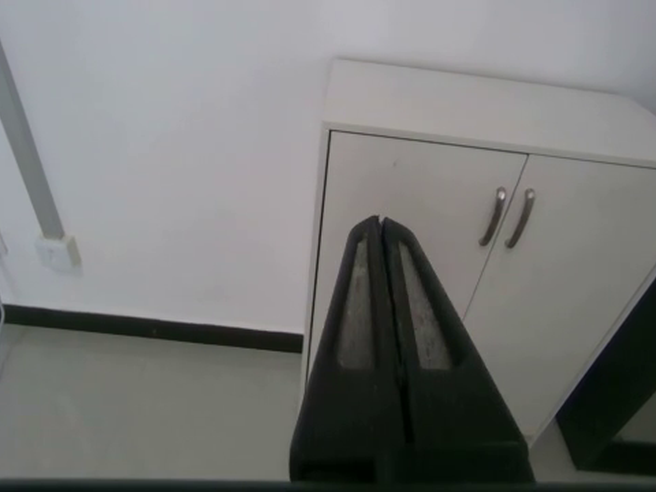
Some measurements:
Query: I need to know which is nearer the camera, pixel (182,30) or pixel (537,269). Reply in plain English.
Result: Comparing pixel (182,30) with pixel (537,269), the nearer to the camera is pixel (537,269).
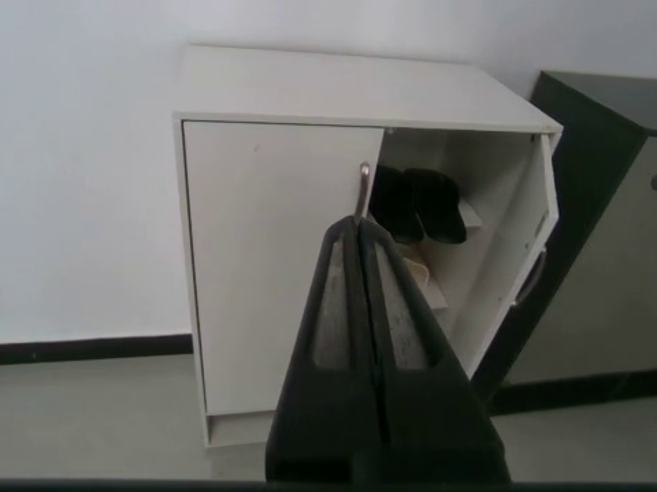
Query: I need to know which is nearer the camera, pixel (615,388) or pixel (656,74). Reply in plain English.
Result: Comparing pixel (615,388) with pixel (656,74), the nearer to the camera is pixel (656,74).
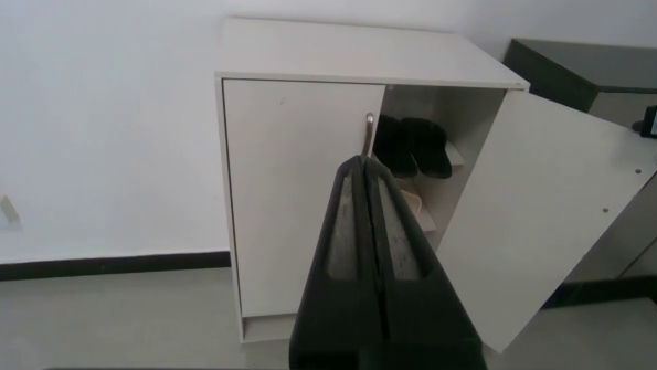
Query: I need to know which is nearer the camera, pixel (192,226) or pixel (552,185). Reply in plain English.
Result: Comparing pixel (192,226) with pixel (552,185), the nearer to the camera is pixel (552,185).
